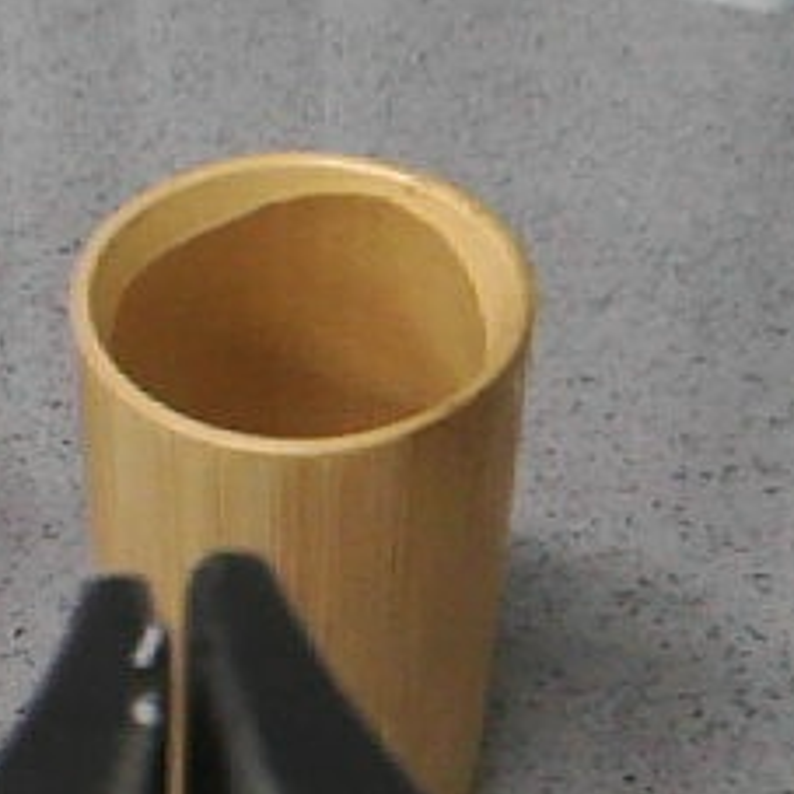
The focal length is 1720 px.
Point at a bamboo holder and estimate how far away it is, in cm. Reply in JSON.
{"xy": [302, 327], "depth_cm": 34.3}
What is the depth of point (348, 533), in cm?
27.2
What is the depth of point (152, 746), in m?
0.088
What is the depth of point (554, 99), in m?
0.579
